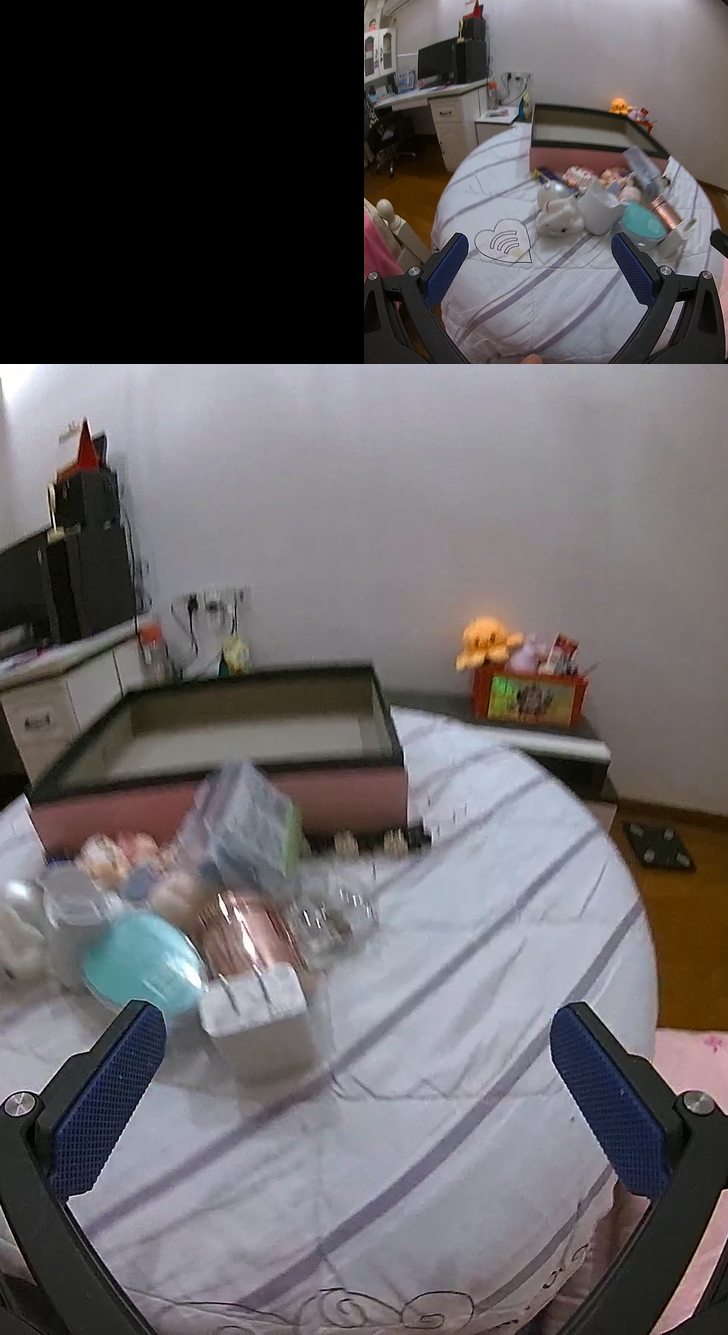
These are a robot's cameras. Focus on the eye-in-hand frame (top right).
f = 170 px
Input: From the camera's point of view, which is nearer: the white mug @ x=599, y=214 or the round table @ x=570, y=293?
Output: The round table is closer.
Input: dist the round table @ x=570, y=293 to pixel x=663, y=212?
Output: Close to 0.159 m.
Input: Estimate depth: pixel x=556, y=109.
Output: Estimated at 0.446 m.
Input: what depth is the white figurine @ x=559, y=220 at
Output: Around 0.180 m.
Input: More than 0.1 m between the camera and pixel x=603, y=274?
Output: Yes
